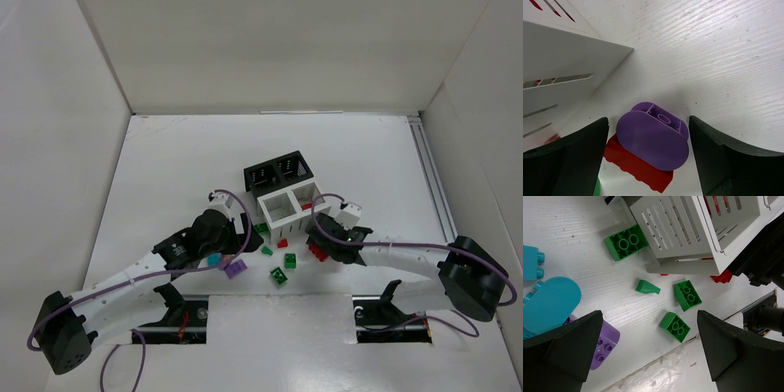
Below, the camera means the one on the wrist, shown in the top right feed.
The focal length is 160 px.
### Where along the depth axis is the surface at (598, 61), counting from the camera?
Around 0.111 metres

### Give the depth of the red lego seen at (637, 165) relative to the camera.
Around 0.131 metres

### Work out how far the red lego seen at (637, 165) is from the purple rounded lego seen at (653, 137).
Around 0.031 metres

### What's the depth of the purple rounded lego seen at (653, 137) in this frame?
Around 0.119 metres

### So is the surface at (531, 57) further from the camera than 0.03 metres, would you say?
Yes

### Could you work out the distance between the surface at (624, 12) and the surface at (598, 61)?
Around 0.061 metres

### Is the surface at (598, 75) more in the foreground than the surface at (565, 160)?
No

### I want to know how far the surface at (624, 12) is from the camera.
Around 0.143 metres

